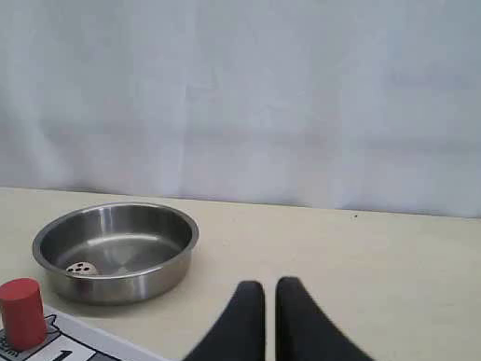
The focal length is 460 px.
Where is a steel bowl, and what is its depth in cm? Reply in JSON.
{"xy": [131, 247], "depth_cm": 58.1}
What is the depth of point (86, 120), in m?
0.693
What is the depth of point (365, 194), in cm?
71.1
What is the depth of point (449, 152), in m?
0.670
